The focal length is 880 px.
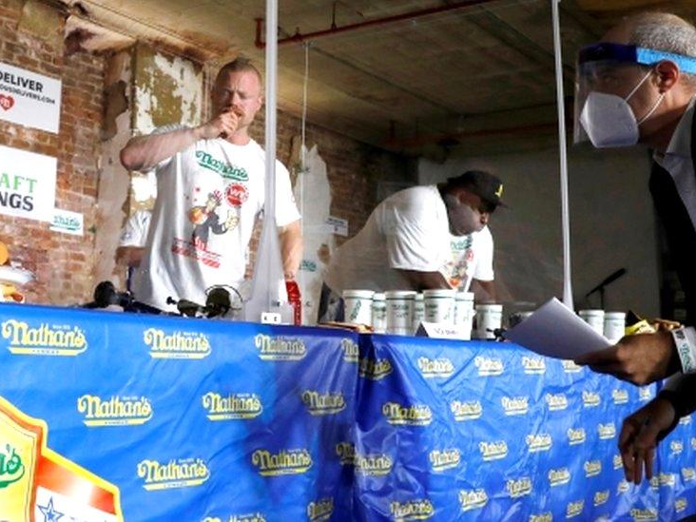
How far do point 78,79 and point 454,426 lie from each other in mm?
5096

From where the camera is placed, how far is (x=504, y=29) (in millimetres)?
5987

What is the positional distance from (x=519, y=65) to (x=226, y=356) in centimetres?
561

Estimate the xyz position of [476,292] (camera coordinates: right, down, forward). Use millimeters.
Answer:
(494, 120, 3354)

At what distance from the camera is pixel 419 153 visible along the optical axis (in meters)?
5.83

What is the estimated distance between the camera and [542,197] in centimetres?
566

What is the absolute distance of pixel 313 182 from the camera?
685cm

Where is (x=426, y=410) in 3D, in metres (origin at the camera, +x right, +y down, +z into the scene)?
(0.16, 0.31, 1.82)

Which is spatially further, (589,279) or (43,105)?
(589,279)

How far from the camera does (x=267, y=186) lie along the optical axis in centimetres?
203

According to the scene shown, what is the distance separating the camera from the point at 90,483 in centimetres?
118

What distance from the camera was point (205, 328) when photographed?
1.39 meters

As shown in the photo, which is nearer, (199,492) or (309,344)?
(199,492)

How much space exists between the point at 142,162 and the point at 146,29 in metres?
4.12

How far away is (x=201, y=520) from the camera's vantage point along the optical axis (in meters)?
1.34

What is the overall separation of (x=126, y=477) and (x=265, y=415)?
0.99 feet

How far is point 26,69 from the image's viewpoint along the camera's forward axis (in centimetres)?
576

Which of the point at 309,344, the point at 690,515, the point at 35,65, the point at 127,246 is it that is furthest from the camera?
the point at 35,65

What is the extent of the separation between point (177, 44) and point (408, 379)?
214 inches

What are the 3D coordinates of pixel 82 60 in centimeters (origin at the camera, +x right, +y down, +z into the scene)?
(-187, -142, 631)

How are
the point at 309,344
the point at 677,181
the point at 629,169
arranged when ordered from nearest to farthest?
1. the point at 677,181
2. the point at 309,344
3. the point at 629,169

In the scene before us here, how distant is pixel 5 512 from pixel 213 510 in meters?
0.36

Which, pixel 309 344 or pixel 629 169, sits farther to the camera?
pixel 629 169
